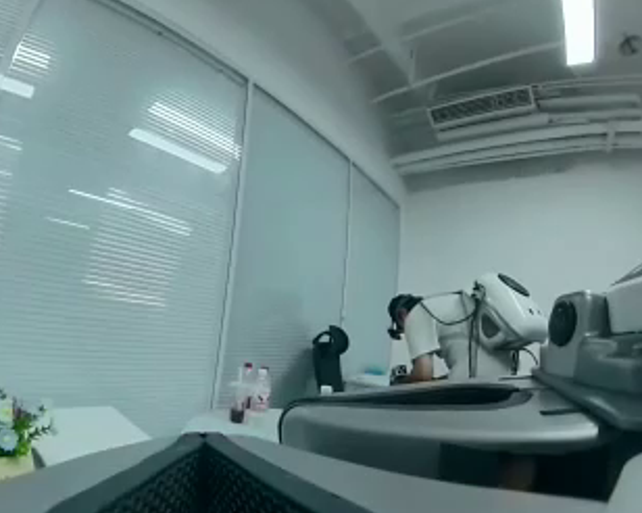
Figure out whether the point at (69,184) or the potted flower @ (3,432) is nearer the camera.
the potted flower @ (3,432)
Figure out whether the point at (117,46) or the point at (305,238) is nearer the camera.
the point at (117,46)
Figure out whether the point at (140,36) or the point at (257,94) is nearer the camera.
the point at (140,36)
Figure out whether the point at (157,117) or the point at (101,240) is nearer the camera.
the point at (101,240)
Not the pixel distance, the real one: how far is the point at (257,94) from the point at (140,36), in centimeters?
72.4 centimeters
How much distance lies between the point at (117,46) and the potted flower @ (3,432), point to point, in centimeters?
140.5 centimeters
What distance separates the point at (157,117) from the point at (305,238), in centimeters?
109.5 centimeters
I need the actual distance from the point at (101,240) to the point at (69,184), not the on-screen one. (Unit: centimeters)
23.0 centimeters
